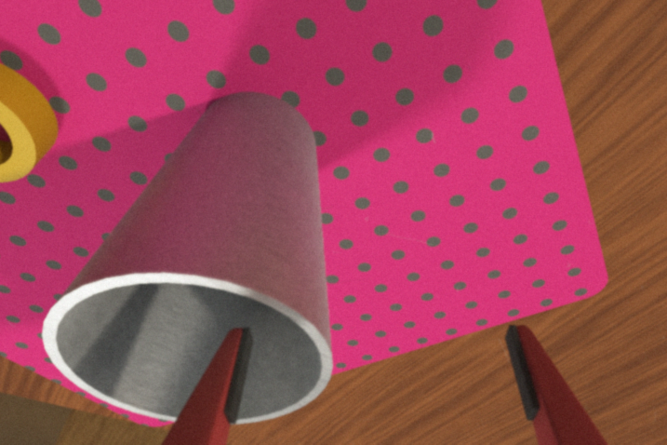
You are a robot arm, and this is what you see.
> nearest to the jaws — the cup at (217,236) or the roll of tape at (19,120)?
The cup.
> nearest to the jaws — point (74,264) or point (420,396)?
Point (74,264).
> Left or right: where is point (35,206) relative to the jaws?
Left.
> how far ahead along the gripper direction is point (35,206)
A rough figure will do.
0.10 m.
